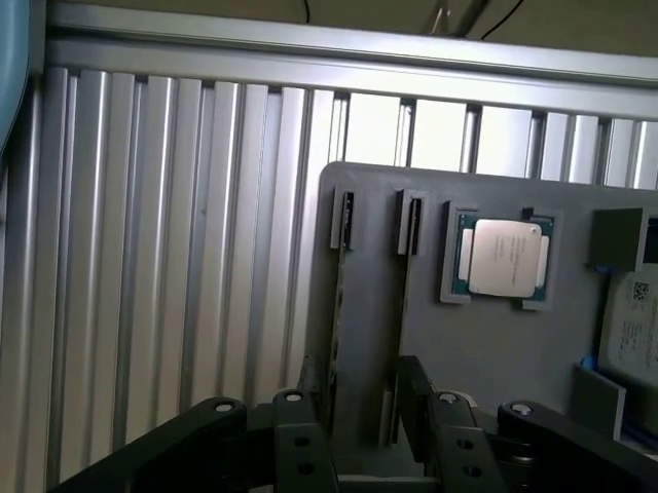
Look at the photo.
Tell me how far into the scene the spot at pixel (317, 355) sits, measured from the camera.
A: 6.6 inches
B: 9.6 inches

B: 9.6 inches

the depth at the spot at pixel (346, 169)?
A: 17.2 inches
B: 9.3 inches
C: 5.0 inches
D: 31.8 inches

B: 9.3 inches

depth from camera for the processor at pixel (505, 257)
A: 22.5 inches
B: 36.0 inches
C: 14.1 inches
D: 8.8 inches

D: 8.8 inches

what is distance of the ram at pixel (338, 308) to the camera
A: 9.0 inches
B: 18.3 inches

A: 9.0 inches

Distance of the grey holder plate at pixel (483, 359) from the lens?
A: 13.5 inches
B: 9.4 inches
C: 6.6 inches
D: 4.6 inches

B: 9.4 inches

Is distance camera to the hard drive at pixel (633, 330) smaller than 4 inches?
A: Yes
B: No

B: No

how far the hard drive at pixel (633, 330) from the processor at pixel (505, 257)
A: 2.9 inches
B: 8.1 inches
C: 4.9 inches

A: 2.9 inches

